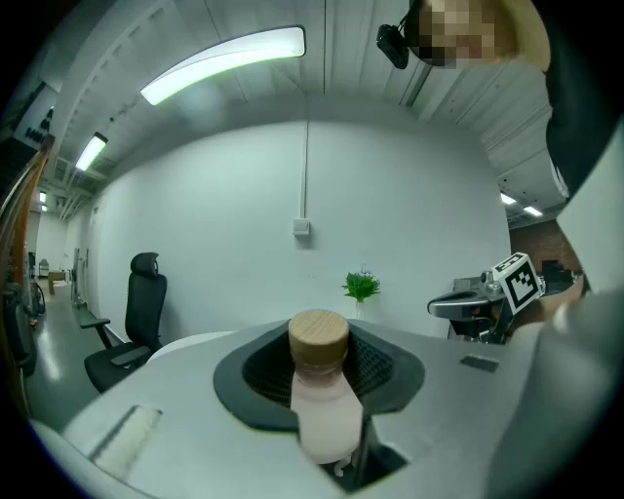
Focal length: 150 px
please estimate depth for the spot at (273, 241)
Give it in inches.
31.8 in
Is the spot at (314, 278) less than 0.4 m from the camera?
no
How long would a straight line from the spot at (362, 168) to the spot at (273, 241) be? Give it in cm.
70.8 cm
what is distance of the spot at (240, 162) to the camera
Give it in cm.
86.5 cm
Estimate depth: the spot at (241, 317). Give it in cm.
77.3 cm
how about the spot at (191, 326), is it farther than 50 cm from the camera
yes
